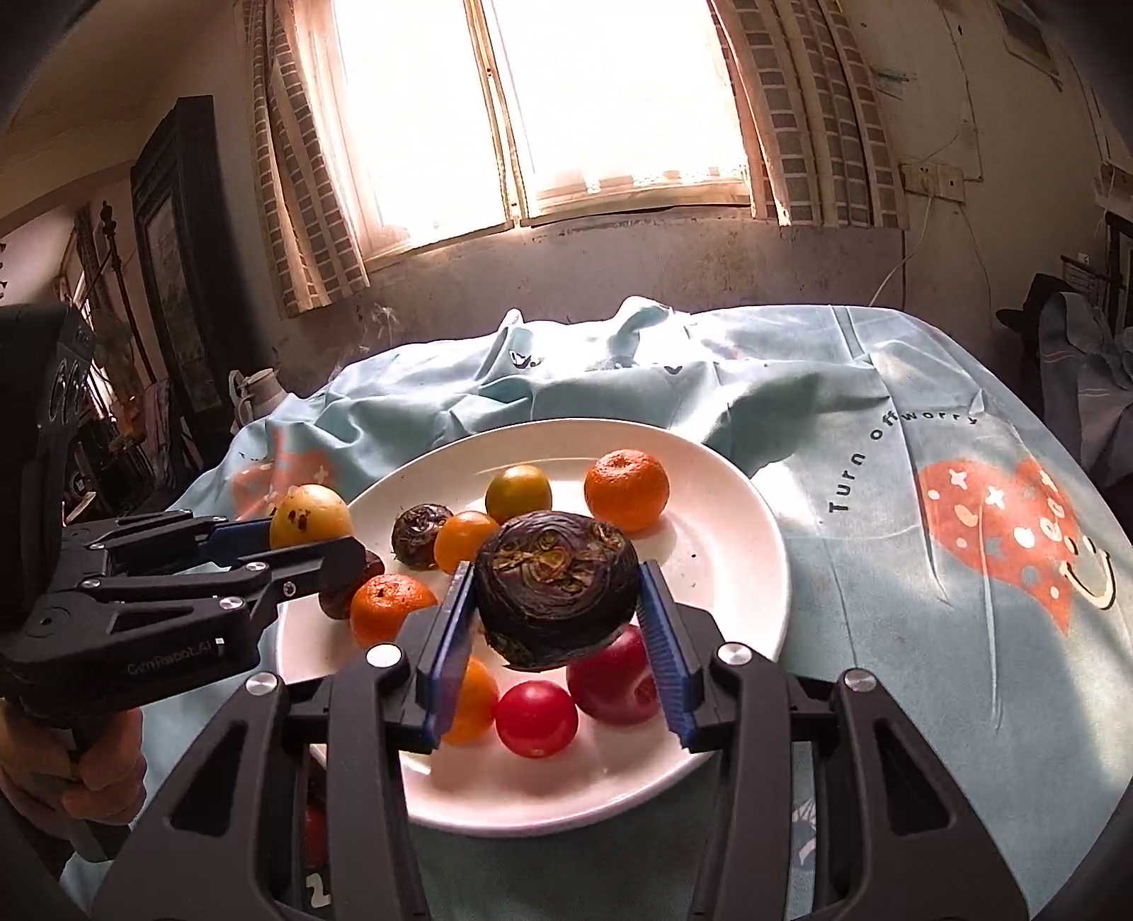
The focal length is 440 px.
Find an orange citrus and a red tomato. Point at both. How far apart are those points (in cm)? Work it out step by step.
Orange citrus: at (627, 484), depth ~ 22.1 cm
Red tomato: at (537, 714), depth ~ 13.2 cm
Gap across the image ~ 8.6 cm
Depth gap = 22.1 - 13.2 = 8.9 cm
Straight-line distance = sqrt(gap across the image**2 + depth gap**2) = sqrt(8.6**2 + 8.9**2) = 12.4 cm
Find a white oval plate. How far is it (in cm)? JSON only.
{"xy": [717, 542], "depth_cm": 21.0}
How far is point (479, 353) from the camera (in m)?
0.541
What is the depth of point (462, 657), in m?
0.093
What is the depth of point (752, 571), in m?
0.177
